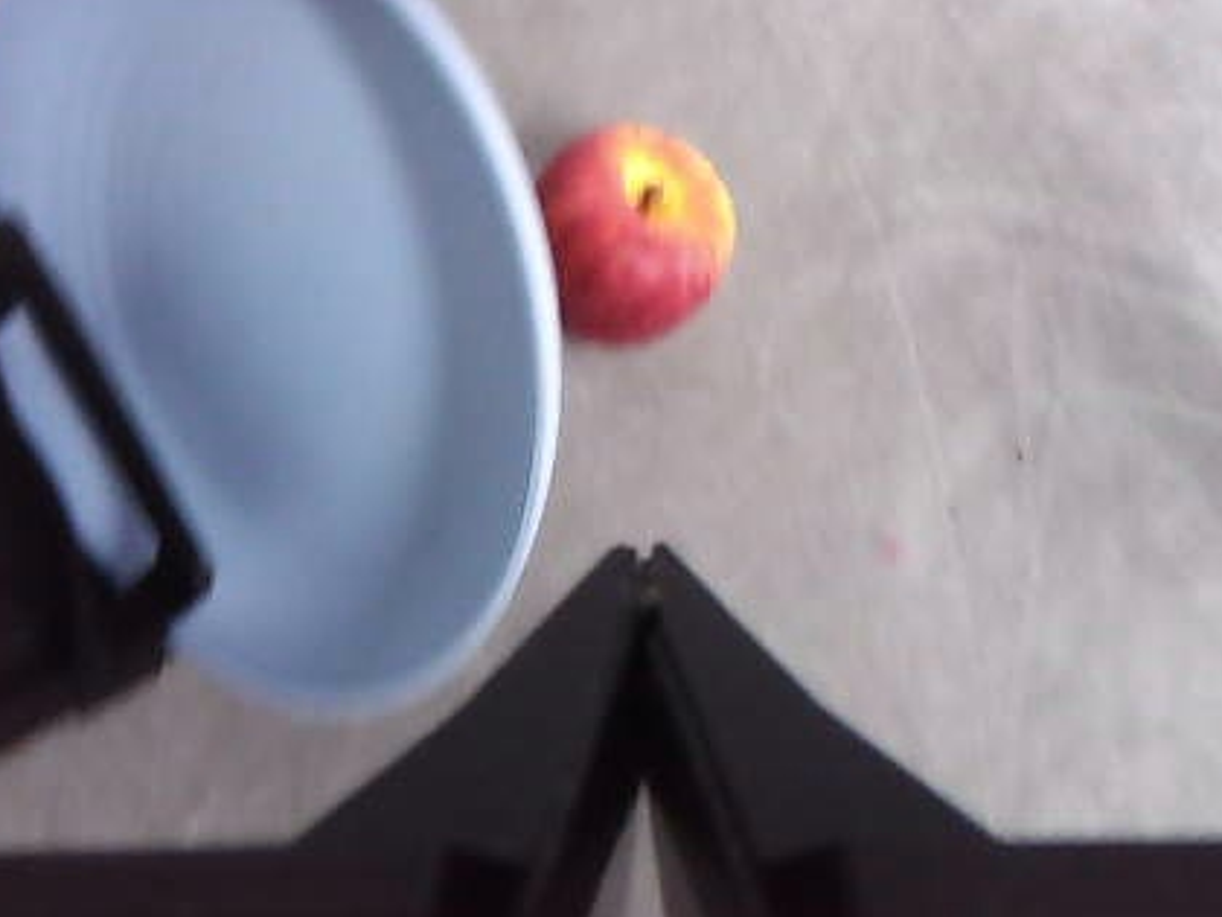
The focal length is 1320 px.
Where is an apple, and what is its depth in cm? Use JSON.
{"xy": [632, 202], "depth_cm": 44.2}
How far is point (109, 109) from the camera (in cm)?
35.2
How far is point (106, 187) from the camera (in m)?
0.363
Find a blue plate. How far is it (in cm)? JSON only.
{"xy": [251, 152], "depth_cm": 33.4}
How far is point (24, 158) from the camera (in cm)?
35.7
